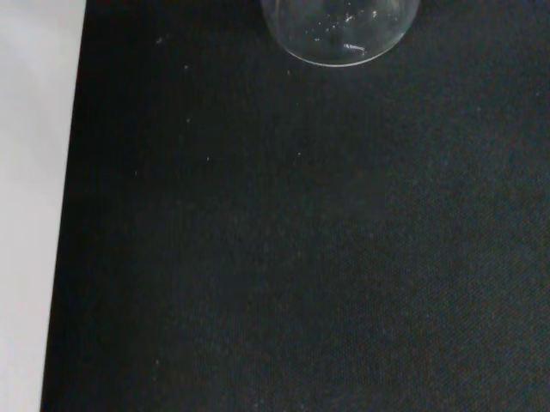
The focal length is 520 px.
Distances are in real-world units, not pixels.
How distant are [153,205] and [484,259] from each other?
0.093 meters

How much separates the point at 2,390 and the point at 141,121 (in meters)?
0.085

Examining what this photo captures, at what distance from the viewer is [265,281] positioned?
14.2cm

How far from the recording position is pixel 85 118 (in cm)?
16.6

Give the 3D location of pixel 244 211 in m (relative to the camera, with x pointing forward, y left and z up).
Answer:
(0.150, 0.009, -0.001)

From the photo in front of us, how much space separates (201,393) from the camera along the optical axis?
0.436ft

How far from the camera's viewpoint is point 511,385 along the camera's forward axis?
0.418ft

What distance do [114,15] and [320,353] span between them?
13.1 centimetres

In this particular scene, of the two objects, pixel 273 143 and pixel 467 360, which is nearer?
pixel 467 360

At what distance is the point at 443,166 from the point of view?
15.0 centimetres

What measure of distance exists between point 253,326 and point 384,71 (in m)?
0.087

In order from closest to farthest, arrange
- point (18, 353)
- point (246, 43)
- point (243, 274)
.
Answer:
point (18, 353)
point (243, 274)
point (246, 43)

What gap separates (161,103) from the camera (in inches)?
6.52

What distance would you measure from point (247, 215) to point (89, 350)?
0.055 meters

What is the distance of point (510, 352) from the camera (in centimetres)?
13.0

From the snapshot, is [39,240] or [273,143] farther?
[273,143]

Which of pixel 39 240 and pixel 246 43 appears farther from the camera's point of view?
pixel 246 43

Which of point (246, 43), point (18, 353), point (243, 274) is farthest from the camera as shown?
point (246, 43)

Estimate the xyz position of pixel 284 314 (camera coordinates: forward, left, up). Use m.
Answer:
(0.138, -0.002, -0.028)

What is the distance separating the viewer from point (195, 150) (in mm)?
159

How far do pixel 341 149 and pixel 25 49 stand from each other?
0.088m

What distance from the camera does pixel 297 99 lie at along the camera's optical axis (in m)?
0.162

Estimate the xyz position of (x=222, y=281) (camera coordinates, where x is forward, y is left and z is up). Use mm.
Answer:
(143, 15, -20)
